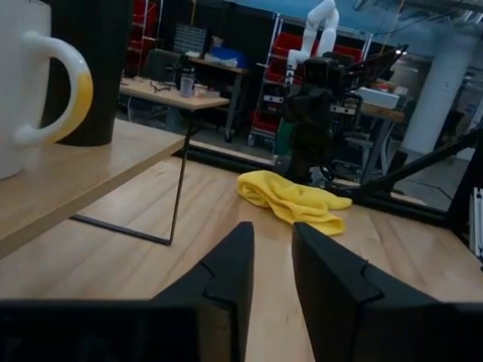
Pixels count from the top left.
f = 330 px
<question>Relative to the claw's center line in the wrist camera, how far up or down is the pale handle, in mm? Number only. Count up as positive.</question>
<answer>66</answer>
<question>Range to the pale handle, in mm? Number only.</question>
<answer>175</answer>
<question>Operator check: the pale handle left or right of TCP?</question>
<answer>left</answer>
